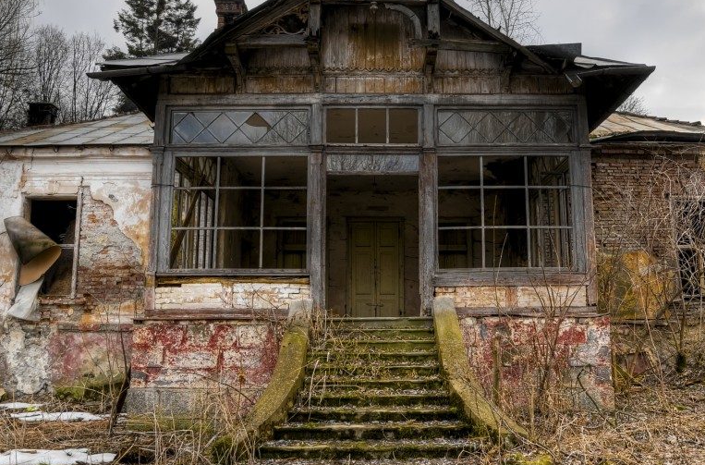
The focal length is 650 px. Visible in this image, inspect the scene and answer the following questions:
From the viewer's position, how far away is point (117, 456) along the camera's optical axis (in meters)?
6.05

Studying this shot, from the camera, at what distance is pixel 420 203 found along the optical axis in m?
8.73

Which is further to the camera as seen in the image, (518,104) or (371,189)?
(371,189)

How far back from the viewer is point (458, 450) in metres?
5.82

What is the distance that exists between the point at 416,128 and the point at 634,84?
3.32 metres

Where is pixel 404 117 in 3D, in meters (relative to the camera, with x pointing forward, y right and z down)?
(9.59, 0.77, -1.69)

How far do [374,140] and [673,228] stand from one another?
4.77 meters

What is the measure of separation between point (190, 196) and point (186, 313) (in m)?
2.18

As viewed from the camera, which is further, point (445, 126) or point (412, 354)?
point (445, 126)

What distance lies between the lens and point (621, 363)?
918 centimetres

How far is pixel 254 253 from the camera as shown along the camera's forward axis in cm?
1296

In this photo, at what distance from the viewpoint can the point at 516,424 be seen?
589 centimetres

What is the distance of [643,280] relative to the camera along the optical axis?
9777mm

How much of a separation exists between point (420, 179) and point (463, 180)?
4163 mm

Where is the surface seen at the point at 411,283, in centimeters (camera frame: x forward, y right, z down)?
(1294, 117, 100)

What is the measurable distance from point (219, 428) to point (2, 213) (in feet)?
21.7

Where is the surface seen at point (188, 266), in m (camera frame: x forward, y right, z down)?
(9.63, -2.36, 0.49)

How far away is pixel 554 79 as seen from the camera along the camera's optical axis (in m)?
8.76

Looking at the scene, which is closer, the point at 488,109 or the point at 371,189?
the point at 488,109

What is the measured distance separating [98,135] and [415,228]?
608cm

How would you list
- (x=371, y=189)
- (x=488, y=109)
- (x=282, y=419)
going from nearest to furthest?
1. (x=282, y=419)
2. (x=488, y=109)
3. (x=371, y=189)

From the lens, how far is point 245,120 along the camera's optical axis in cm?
895

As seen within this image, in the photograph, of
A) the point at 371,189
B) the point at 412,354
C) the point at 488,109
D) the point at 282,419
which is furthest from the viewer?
the point at 371,189
